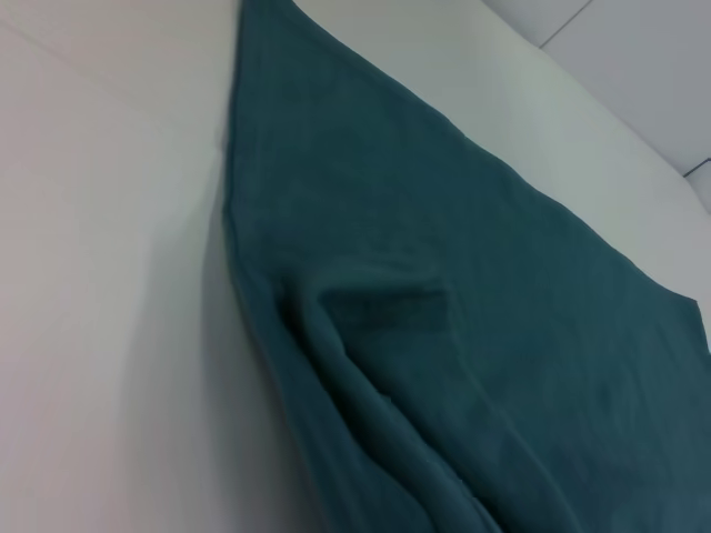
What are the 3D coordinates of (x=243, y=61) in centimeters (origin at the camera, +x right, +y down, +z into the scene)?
(-5.7, -11.4, 37.1)

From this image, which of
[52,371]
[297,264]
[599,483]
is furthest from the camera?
[599,483]

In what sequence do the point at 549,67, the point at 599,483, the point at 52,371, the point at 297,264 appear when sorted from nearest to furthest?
the point at 52,371
the point at 297,264
the point at 599,483
the point at 549,67

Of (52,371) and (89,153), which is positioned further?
(89,153)

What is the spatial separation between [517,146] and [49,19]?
424 mm

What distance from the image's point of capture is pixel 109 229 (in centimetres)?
24.4

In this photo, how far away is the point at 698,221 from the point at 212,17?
2.603 ft

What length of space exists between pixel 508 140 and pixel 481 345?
28.6cm

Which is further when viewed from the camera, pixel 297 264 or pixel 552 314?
pixel 552 314

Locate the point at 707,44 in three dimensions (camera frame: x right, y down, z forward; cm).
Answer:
(46.6, -29.4, 88.6)

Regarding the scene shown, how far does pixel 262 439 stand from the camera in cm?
23.8

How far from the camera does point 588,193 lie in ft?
2.199

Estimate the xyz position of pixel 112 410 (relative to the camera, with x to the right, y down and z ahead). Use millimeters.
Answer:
(-71, 42, 206)

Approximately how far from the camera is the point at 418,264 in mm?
373

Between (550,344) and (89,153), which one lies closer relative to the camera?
(89,153)

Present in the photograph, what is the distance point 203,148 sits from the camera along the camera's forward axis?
307mm

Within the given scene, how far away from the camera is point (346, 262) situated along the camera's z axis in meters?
0.328

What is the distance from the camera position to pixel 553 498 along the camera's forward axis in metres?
0.322

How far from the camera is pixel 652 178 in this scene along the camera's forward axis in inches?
35.53

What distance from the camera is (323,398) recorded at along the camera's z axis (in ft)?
0.856

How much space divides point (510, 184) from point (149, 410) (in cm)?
39.1

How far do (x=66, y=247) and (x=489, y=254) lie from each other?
28.4 centimetres

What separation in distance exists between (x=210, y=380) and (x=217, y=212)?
8.2cm
